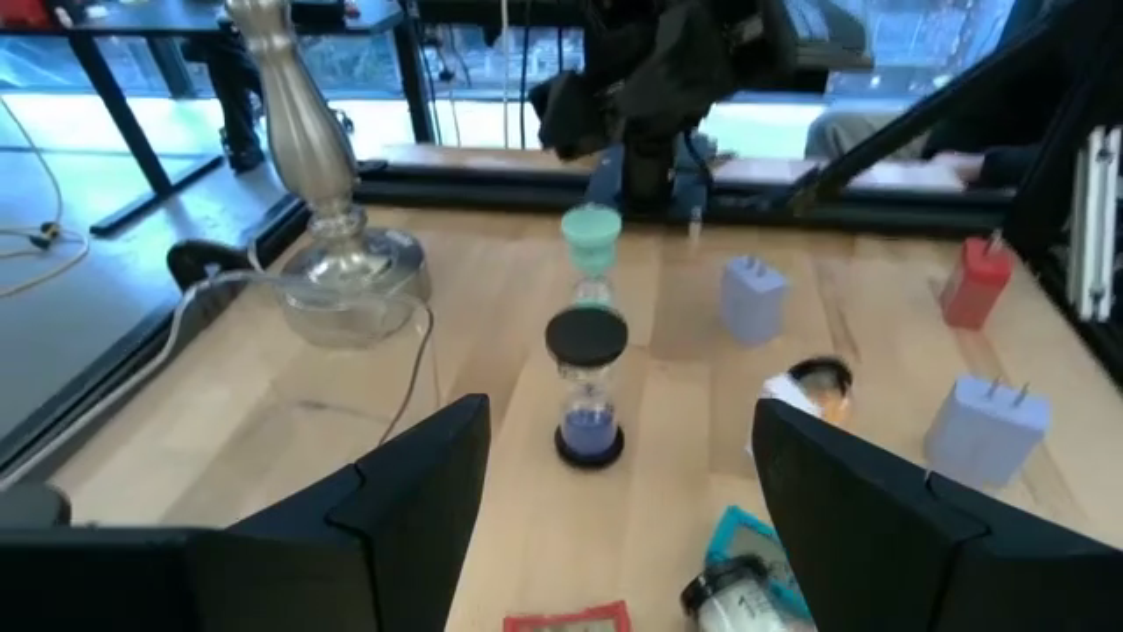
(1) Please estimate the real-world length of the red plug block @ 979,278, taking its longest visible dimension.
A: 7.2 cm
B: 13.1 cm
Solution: A
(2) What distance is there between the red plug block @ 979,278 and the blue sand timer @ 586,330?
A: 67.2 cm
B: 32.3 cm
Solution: B
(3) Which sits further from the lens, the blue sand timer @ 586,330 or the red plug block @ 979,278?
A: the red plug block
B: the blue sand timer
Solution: A
